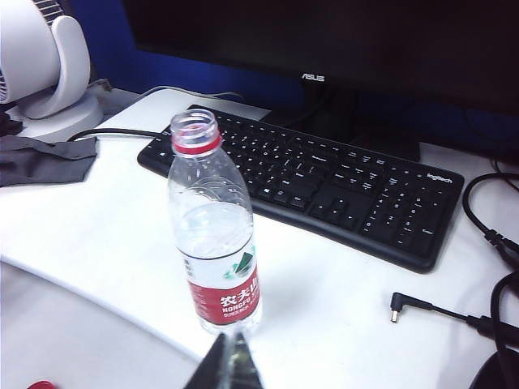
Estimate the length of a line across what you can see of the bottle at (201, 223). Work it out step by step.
Real size: about 5.9 cm
Edge pixels: (173, 229), (252, 214)
Size in pixels = sqrt((252 - 173)^2 + (229 - 214)^2) = 80 px
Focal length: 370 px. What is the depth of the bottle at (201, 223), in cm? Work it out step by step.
Distance = focal length * real size / size in pixels = 370 * 5.9 / 80 = 27.3 cm
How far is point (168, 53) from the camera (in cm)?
56.0
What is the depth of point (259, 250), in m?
0.437
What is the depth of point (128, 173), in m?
0.568
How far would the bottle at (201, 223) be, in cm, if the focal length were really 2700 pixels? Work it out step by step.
Distance = focal length * real size / size in pixels = 2700 * 5.9 / 80 = 199.1 cm
